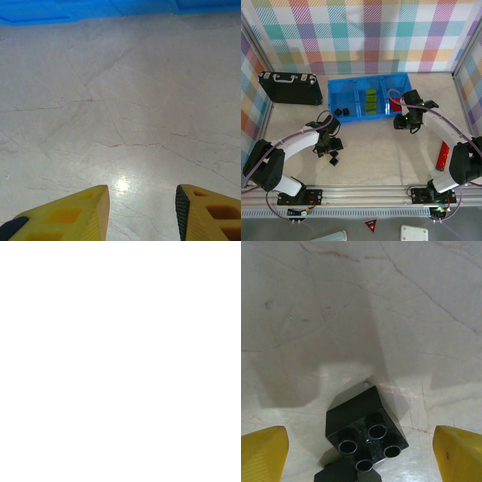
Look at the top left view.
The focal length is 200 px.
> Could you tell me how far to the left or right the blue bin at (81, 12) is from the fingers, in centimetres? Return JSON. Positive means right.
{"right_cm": -4.9}
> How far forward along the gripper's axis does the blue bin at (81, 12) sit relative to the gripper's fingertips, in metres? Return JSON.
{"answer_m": 0.112}
